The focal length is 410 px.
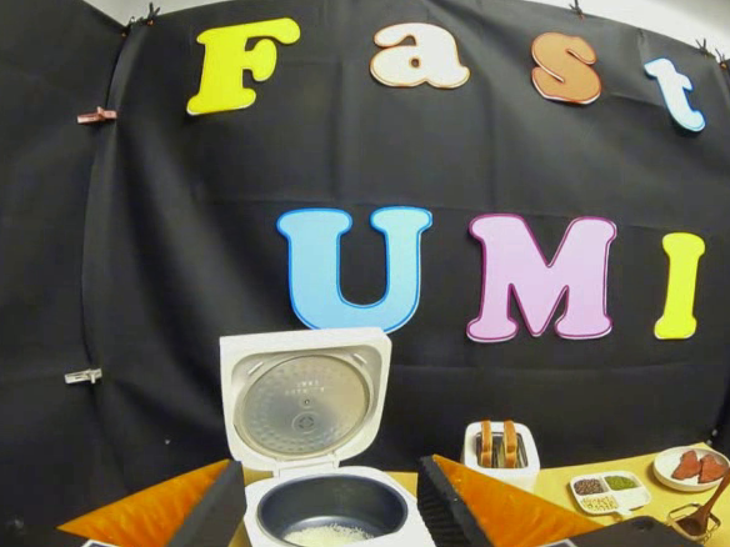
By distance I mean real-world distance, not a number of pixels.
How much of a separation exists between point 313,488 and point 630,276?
0.822 meters

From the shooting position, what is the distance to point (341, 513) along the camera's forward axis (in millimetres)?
542

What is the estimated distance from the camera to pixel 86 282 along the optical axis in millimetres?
821

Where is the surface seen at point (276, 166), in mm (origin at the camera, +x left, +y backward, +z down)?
(194, -856, -275)

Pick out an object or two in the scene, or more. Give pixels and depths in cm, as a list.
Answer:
- little rice [328, 536]: 49.0 cm

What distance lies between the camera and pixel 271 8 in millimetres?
853

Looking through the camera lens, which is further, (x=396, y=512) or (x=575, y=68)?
(x=575, y=68)

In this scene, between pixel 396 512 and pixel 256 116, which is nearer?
pixel 396 512

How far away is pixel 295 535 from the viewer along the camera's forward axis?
1.574 ft

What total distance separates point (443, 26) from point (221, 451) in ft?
4.457

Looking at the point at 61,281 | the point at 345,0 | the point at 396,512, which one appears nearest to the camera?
the point at 396,512

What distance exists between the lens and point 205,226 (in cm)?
86.5

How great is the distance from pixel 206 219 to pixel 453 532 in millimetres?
893

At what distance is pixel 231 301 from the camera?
2.836 ft

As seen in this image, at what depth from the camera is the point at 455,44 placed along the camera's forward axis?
83.4cm

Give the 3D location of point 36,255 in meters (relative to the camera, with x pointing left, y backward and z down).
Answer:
(0.728, -0.674, -0.053)

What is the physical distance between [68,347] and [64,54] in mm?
872

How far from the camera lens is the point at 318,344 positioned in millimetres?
508
